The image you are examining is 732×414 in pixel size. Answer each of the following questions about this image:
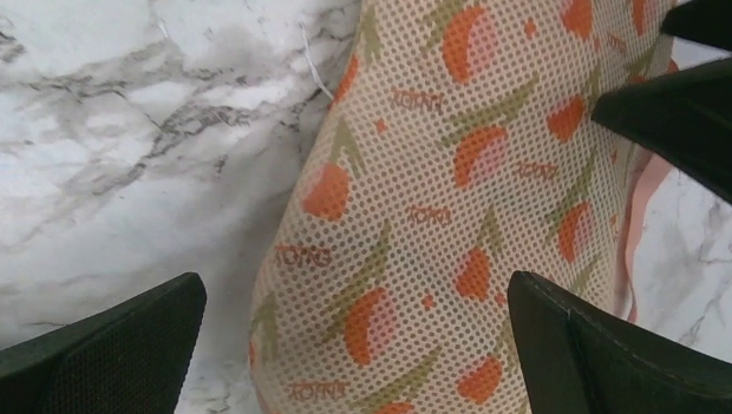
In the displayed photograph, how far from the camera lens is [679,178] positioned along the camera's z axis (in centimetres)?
31.8

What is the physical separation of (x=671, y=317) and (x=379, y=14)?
27.1 centimetres

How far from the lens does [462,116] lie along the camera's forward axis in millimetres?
207

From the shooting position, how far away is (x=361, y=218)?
0.19 meters

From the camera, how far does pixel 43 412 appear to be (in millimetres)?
78

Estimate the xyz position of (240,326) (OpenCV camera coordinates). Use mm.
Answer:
(-54, 51, 219)

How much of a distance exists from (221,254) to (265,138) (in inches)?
2.05

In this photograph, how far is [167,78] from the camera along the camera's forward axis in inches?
8.05

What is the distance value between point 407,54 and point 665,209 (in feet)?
0.71

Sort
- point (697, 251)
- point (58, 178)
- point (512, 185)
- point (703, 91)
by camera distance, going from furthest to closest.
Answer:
point (697, 251) → point (512, 185) → point (58, 178) → point (703, 91)

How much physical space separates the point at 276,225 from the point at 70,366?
0.14 m

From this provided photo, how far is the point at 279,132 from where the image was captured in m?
0.22

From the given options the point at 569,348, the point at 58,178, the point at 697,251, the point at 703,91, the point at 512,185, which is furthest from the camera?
the point at 697,251

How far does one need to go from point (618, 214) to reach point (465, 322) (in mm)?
103

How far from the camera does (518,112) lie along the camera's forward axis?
21.1 cm

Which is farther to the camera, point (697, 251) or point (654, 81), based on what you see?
point (697, 251)

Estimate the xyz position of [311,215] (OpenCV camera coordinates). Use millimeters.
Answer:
(-20, 3, 187)

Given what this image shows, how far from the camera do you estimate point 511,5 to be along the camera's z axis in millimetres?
203

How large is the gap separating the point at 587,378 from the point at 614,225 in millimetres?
175

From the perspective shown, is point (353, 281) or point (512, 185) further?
point (512, 185)

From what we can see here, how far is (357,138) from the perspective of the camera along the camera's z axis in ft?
0.64

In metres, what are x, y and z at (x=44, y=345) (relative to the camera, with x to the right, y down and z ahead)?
(-0.057, 0.025, 0.092)

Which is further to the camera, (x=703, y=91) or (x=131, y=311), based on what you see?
(x=703, y=91)
